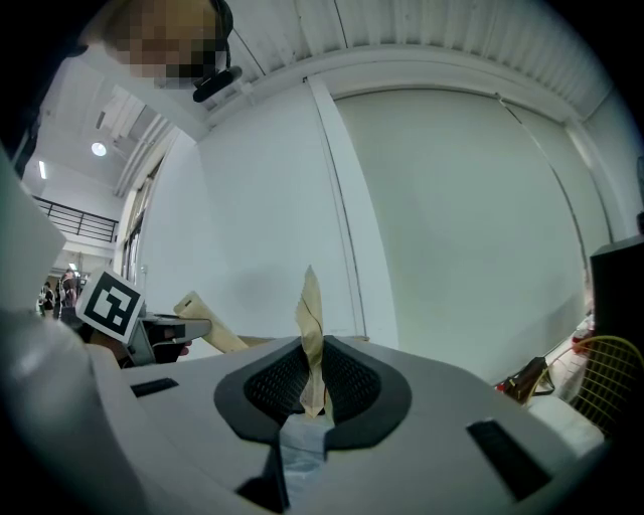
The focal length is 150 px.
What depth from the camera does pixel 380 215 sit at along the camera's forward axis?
1.925 feet

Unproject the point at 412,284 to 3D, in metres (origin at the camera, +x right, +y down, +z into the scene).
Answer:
(0.350, 0.099, 0.535)

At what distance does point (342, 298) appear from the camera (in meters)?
0.48

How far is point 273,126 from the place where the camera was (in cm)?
71.9

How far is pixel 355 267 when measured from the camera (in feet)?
1.54

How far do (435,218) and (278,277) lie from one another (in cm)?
67.6

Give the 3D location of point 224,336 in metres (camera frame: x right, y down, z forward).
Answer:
(-0.171, 0.137, 0.224)

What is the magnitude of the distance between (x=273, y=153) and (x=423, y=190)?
742 mm

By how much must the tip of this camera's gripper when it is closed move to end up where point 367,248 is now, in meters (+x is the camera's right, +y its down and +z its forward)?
(0.148, -0.083, 0.349)

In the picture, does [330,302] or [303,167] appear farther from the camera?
[303,167]

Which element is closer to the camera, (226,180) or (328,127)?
(328,127)

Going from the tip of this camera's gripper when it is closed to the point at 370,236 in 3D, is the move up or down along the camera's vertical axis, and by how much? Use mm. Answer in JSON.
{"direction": "up", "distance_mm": 121}

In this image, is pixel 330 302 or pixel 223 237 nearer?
pixel 330 302

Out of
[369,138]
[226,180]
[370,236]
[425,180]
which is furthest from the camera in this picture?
[226,180]

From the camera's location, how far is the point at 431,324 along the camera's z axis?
494 mm

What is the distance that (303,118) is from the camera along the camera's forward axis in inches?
26.23

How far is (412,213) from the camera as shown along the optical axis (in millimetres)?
560

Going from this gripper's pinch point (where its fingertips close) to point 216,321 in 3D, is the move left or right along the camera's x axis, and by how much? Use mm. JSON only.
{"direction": "left", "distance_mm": 174}

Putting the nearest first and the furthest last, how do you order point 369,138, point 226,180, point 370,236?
point 370,236 < point 369,138 < point 226,180

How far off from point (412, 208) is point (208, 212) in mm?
1043

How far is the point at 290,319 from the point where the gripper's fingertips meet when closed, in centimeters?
45.5

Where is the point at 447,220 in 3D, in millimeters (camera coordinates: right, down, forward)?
(524, -159, 520)

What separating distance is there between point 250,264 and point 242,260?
0.05m

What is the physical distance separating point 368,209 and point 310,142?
18.46 inches

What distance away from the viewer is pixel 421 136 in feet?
1.93

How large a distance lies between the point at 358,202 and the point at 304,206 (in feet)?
0.69

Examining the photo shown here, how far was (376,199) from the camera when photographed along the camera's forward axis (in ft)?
1.96
